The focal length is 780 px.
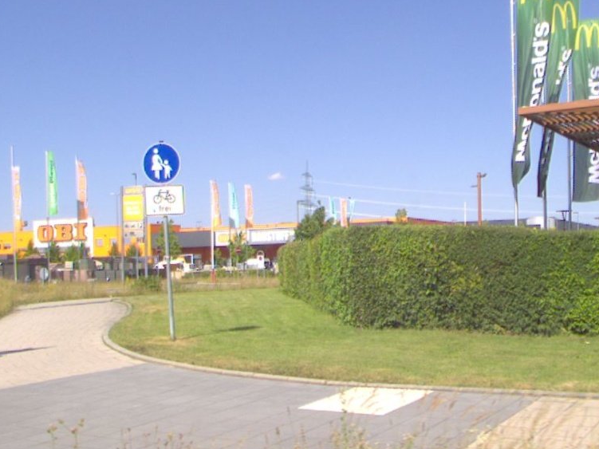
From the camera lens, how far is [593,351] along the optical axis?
369 inches

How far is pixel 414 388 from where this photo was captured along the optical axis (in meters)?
7.63

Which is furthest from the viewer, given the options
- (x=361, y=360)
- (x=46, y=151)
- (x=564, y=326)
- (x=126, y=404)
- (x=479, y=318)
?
(x=46, y=151)

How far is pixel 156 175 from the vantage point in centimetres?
1199

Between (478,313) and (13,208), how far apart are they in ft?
163

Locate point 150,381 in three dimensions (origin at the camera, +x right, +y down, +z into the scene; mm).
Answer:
(-1663, 1708, 8853)

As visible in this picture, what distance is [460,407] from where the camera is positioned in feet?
22.2

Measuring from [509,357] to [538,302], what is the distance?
7.14ft

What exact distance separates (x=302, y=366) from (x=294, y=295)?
13823 millimetres

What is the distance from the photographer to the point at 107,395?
8076 millimetres

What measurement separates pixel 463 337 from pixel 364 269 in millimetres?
2433

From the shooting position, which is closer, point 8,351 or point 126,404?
point 126,404

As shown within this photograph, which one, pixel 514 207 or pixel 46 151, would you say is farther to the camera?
pixel 46 151

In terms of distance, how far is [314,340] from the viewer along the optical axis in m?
12.0

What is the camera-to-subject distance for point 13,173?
56152 millimetres

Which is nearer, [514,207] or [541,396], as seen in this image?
[541,396]

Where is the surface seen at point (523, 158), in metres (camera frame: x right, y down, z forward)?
(6.89, -1.93, 23.71)

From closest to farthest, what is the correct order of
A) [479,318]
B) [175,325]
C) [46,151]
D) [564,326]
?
[564,326], [479,318], [175,325], [46,151]

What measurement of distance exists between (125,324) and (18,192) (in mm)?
44194

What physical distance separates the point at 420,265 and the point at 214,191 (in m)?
67.5

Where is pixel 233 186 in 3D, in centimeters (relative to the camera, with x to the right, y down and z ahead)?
(-658, -368, 8095)

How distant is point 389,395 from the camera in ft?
24.5

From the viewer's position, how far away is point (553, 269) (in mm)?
10924
